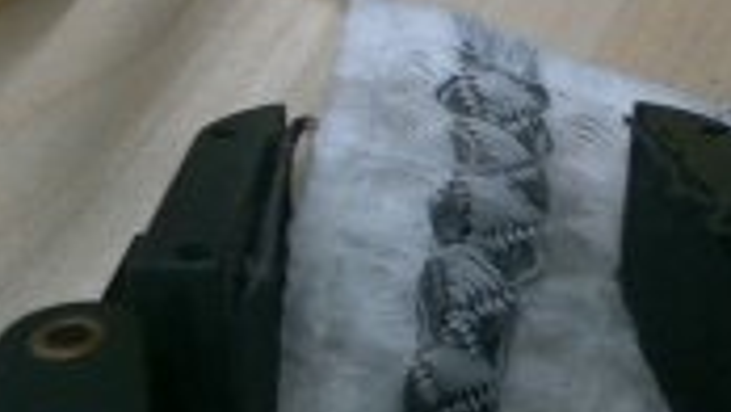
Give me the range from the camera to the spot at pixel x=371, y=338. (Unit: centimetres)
approx. 9.1 cm
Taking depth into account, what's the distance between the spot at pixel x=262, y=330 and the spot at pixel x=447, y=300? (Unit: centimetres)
approx. 2.6 cm
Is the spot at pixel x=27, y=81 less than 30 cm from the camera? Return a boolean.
true
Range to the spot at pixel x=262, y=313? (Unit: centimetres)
approx. 7.9 cm
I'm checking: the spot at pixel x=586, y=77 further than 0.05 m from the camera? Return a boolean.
true
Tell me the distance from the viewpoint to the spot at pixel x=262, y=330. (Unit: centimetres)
approx. 7.9 cm
